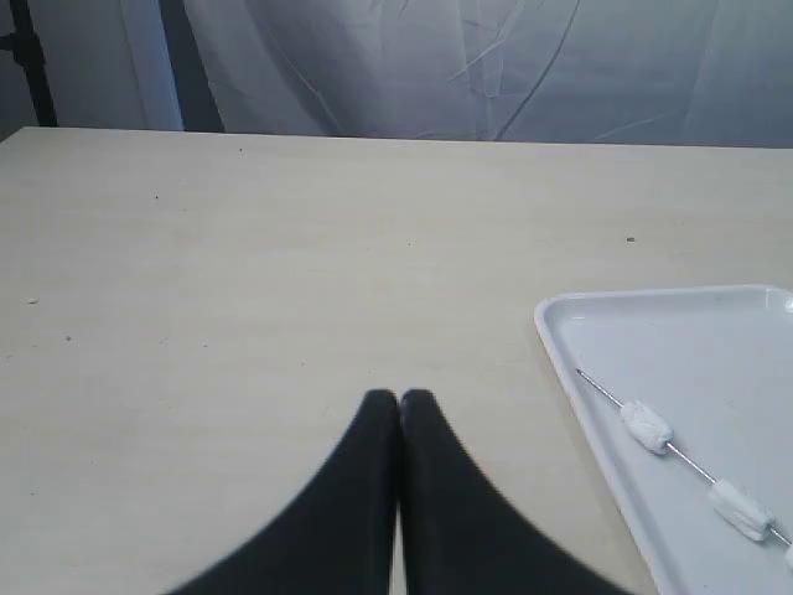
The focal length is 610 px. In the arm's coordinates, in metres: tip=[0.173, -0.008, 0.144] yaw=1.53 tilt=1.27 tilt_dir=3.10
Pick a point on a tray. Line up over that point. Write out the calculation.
Tray: at (703, 353)
Where the gripper would land: below the picture
Gap right in the picture ≈ 0.194 m
Gap up in the picture ≈ 0.197 m
Picture right, in the arm's axes = (cos(yaw), sin(yaw)) = (cos(1.53), sin(1.53)) = (0.041, 0.999)
Picture up, in the arm's axes = (-sin(yaw), cos(yaw)) = (-0.999, 0.041)
Move = gap right × picture right + gap up × picture up = 0.194 × (0.041, 0.999) + 0.197 × (-0.999, 0.041) = (-0.189, 0.202) m
Goal = tip + move = (0.173, -0.008) + (-0.189, 0.202) = (-0.016, 0.194) m
Length of the move = √((-0.189)² + 0.202²) = 0.277 m
Lined up to begin with (within 0.02 m)? 0.277 ≥ 0.02, so no
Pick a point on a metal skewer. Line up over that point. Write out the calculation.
Metal skewer: at (684, 458)
Where the gripper would land: below the picture
Gap right in the picture ≈ 0.150 m
Gap up in the picture ≈ 0.115 m
Picture right, in the arm's axes = (cos(yaw), sin(yaw)) = (cos(1.53), sin(1.53)) = (0.041, 0.999)
Picture up, in the arm's axes = (-sin(yaw), cos(yaw)) = (-0.999, 0.041)
Move = gap right × picture right + gap up × picture up = 0.150 × (0.041, 0.999) + 0.115 × (-0.999, 0.041) = (-0.109, 0.155) m
Goal = tip + move = (0.173, -0.008) + (-0.109, 0.155) = (0.064, 0.147) m
Length of the move = √((-0.109)² + 0.155²) = 0.189 m
Lined up to begin with (within 0.02 m)? 0.189 ≥ 0.02, so no
